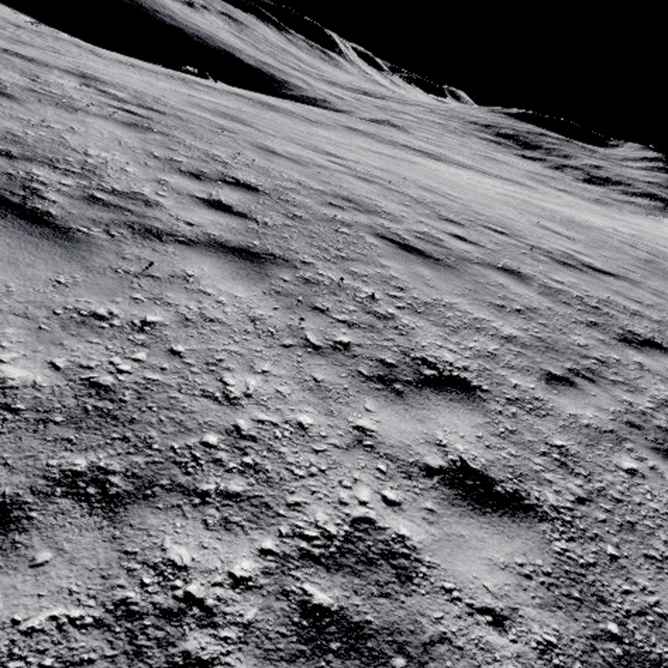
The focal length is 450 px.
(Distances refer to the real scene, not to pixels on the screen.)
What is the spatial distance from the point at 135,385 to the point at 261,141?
8.32 m

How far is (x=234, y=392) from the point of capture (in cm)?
263

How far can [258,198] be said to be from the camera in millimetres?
5920

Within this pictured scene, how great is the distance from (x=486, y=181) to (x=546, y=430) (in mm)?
43922

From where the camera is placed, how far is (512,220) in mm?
10912

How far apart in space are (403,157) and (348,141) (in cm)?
528

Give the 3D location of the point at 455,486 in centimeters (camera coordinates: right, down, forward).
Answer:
(70, 87, 243)

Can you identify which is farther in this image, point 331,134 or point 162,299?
point 331,134

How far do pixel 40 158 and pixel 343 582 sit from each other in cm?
493

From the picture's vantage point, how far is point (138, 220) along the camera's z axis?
4.27 metres

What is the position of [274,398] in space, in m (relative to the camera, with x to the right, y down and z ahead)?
(-0.34, 0.39, 2.68)

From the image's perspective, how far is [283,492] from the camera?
2100 mm

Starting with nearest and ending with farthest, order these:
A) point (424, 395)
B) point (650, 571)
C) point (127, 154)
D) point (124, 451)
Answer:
point (124, 451), point (650, 571), point (424, 395), point (127, 154)

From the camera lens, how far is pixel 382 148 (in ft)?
142

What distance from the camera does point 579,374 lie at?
13.8ft

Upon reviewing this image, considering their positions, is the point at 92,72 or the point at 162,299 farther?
the point at 92,72

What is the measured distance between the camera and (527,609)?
73.5 inches

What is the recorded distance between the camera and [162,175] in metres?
5.54

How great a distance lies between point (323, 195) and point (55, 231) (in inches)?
164

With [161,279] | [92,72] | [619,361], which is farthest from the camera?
[92,72]

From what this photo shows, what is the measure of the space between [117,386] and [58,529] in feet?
2.79

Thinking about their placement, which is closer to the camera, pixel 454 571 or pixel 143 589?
pixel 143 589

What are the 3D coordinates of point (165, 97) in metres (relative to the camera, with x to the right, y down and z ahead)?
(-3.73, -5.28, 11.18)
